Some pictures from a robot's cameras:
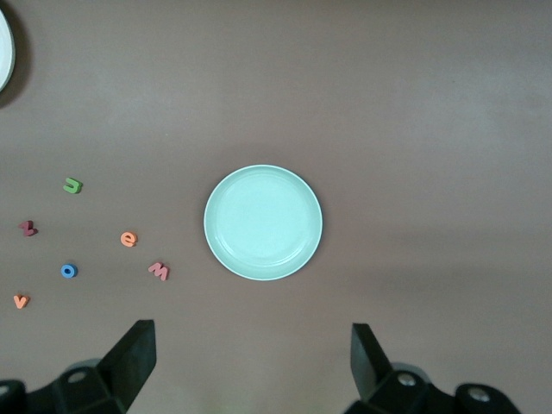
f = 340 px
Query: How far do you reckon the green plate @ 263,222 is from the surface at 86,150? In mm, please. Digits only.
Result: 330
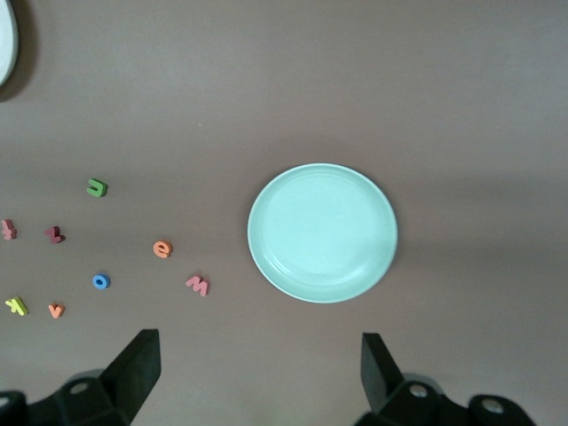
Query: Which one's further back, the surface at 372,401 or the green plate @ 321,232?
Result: green plate @ 321,232
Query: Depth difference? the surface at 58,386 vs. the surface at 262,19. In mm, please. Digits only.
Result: 230
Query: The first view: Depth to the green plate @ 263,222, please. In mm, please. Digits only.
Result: 580
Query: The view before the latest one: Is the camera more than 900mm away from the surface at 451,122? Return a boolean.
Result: False
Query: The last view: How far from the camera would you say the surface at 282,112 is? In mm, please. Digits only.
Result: 447
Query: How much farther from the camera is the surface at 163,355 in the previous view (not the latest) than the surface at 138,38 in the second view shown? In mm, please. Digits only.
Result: 190
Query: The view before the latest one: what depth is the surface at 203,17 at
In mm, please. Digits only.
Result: 531
